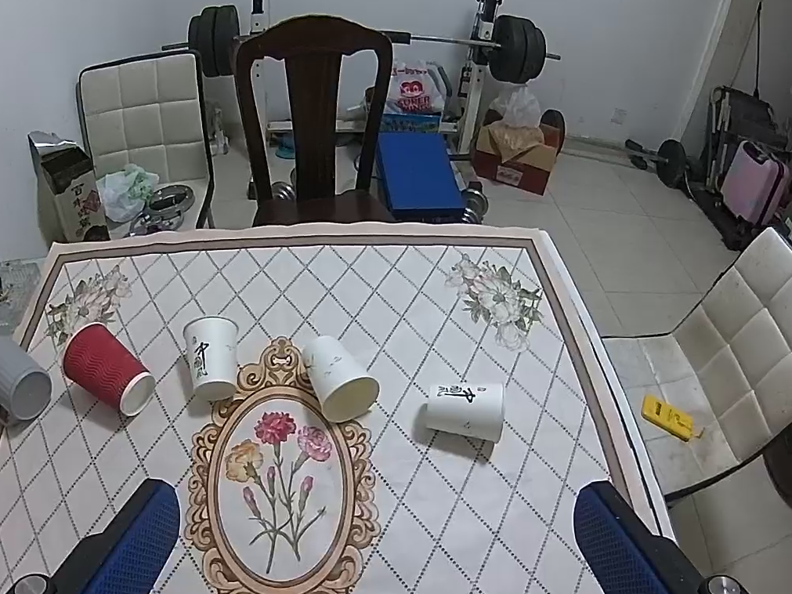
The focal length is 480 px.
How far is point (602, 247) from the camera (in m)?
2.025
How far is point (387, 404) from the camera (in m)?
0.599
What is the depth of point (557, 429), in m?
0.592
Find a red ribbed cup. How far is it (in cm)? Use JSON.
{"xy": [98, 360], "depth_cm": 51.9}
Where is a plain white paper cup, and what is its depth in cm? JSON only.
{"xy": [341, 385], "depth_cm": 53.1}
